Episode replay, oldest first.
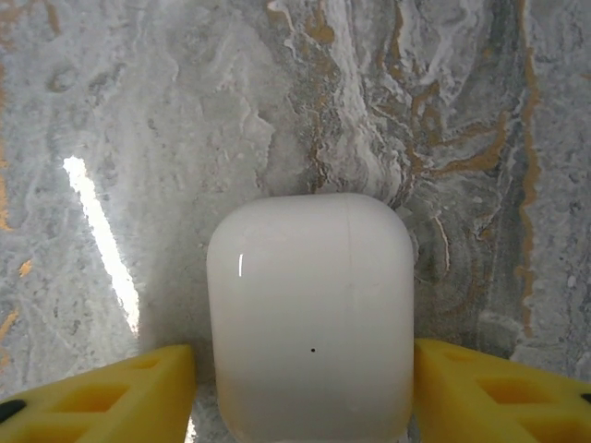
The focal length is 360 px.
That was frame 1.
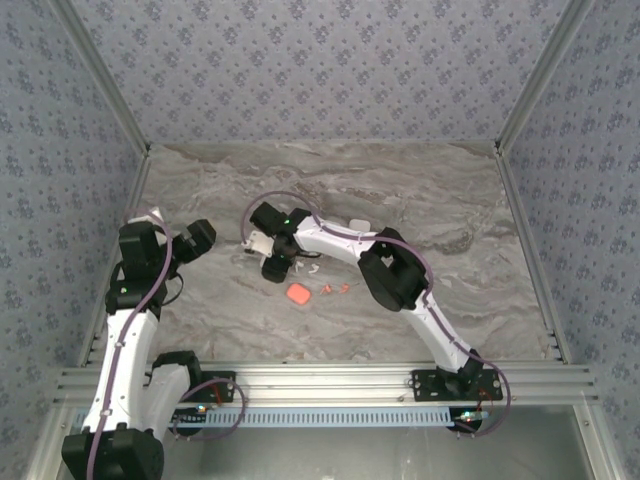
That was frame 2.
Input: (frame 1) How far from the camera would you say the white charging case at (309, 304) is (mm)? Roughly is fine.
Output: Depth: 72 mm.
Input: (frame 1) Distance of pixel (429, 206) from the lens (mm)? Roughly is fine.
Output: It's about 89 mm away.
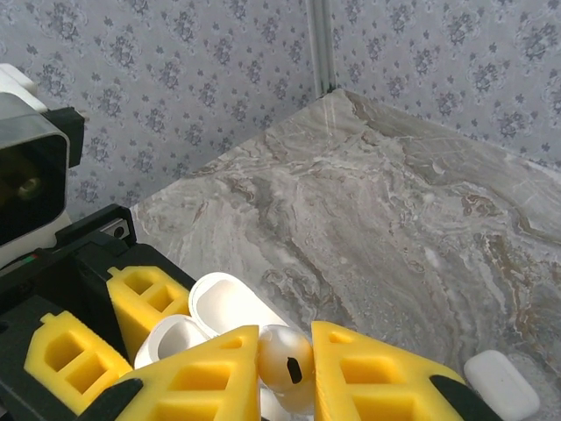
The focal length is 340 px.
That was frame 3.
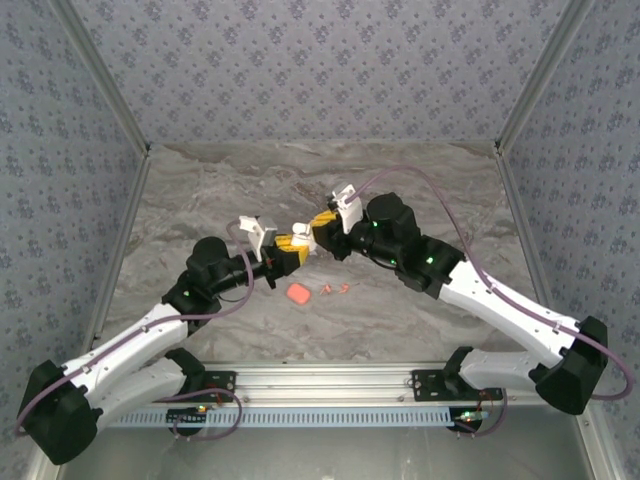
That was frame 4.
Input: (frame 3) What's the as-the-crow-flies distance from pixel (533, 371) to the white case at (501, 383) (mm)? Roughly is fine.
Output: My estimate is 49 mm.
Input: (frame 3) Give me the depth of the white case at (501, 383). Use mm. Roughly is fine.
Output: It's about 316 mm away.
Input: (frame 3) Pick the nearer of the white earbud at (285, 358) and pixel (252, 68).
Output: Going with the white earbud at (285, 358).
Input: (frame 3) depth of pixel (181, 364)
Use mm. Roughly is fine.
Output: Roughly 70 mm.
